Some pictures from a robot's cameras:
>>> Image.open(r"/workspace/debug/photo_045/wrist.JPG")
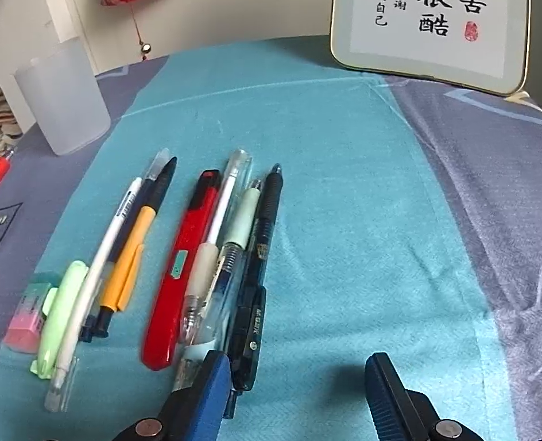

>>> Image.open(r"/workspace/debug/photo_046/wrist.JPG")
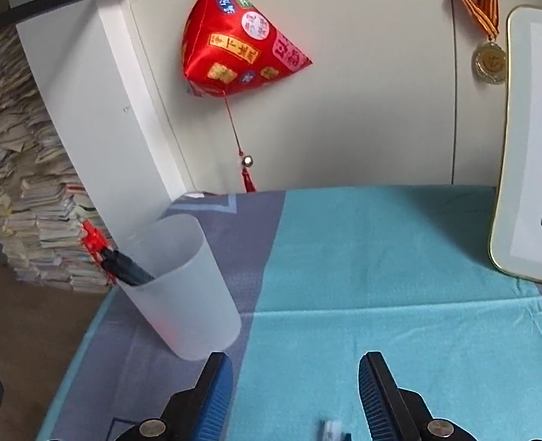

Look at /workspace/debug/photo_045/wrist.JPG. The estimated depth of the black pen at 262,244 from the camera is 16.8 cm.
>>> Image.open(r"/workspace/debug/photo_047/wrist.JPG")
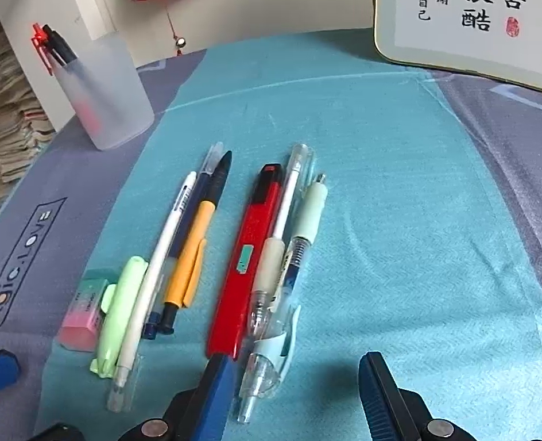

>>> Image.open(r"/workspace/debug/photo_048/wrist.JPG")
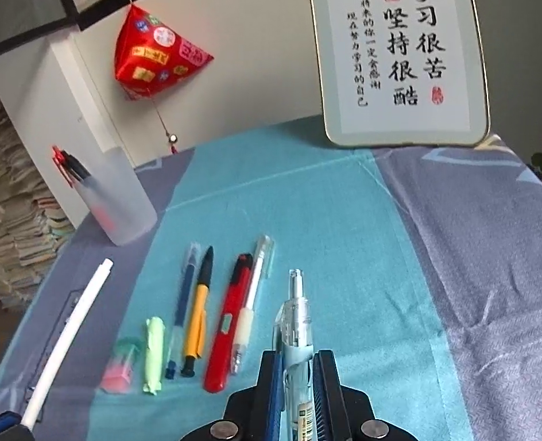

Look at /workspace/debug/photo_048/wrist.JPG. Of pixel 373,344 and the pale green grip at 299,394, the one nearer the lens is the pale green grip at 299,394.
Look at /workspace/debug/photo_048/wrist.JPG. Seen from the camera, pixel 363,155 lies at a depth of 38.1 cm.
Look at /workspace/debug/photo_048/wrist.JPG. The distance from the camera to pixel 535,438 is 11.5 cm.
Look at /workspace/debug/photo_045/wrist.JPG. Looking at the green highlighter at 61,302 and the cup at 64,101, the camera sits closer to the green highlighter.
